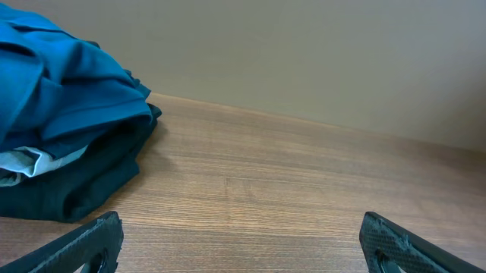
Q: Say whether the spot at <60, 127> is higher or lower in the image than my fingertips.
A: higher
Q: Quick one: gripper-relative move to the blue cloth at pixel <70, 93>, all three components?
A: left 17.5 cm / up 0.3 cm / forward 17.0 cm
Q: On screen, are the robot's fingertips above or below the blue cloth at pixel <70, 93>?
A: below
